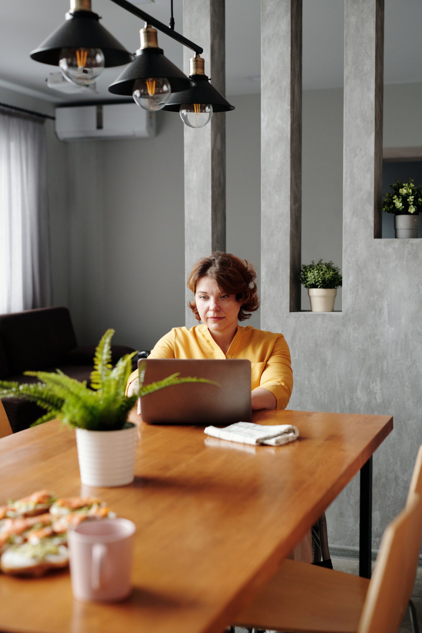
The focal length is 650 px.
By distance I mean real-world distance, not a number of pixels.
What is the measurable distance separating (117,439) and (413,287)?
1.80 meters

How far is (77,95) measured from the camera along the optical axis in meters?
5.89

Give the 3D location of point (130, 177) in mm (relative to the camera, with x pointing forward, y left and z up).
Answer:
(6270, 775, 1344)

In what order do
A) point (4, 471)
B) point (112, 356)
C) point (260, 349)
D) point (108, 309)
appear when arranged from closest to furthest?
point (4, 471) → point (260, 349) → point (112, 356) → point (108, 309)

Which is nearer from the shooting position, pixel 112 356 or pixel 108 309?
pixel 112 356

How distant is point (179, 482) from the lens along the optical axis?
4.39 feet

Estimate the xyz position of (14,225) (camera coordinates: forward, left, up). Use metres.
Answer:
(5.69, 1.72, 0.79)

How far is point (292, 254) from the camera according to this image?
115 inches

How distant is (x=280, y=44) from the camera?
2859mm

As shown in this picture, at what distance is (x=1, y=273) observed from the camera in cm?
555

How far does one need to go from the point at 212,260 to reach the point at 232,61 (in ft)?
9.60

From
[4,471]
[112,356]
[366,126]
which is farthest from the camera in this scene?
[112,356]

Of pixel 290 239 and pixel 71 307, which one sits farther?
pixel 71 307

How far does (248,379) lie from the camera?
177cm

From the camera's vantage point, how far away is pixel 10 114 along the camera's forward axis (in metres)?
5.55

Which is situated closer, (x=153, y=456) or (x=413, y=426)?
(x=153, y=456)

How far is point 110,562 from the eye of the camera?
851 millimetres

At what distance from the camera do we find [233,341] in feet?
7.59

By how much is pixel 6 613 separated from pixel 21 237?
527 centimetres

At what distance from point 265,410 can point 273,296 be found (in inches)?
38.3

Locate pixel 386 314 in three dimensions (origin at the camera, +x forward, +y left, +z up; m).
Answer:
(2.77, -0.75, 0.01)

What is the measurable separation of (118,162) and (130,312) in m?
1.46

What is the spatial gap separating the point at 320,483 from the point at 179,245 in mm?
4932
